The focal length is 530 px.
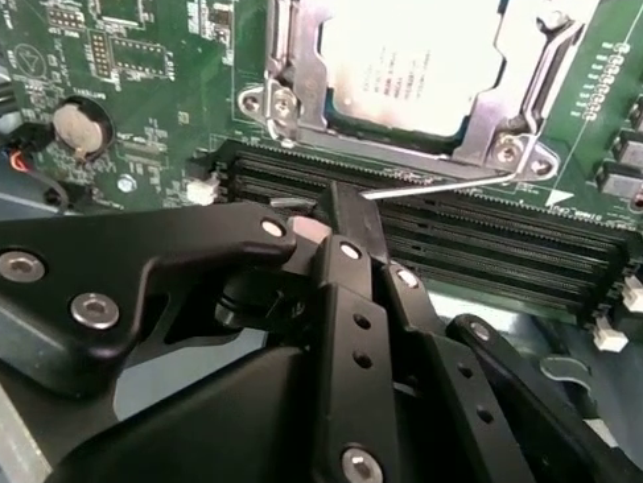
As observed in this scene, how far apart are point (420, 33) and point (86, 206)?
0.157 m

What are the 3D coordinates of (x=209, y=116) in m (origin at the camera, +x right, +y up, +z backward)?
(-0.039, 0.044, -0.182)

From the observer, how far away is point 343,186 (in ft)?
0.514

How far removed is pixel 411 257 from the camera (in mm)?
196

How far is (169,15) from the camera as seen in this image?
162 mm

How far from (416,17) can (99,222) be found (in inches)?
3.83

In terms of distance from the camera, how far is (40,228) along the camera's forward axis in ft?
0.265

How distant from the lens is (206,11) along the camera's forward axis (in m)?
0.159

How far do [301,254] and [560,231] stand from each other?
9.9cm

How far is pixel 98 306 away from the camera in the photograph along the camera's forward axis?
73 millimetres

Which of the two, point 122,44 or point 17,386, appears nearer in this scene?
point 17,386

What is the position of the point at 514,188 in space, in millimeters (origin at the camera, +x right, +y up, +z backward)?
(62, 17, -171)

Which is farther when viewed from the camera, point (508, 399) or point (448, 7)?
point (448, 7)

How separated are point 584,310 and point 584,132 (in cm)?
6.6

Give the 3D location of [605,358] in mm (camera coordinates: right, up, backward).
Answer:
(104, -43, -194)

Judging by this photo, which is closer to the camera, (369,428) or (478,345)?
(369,428)

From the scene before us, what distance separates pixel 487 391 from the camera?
3.73 inches

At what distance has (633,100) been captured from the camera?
14.6 centimetres

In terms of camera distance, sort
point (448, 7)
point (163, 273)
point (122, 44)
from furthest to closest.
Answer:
point (122, 44) > point (448, 7) > point (163, 273)

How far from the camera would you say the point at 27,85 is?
193 millimetres

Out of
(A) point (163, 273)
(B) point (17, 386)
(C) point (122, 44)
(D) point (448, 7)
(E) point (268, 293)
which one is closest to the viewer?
(B) point (17, 386)

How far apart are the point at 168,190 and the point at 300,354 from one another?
5.41 inches

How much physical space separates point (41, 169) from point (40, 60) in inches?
2.06
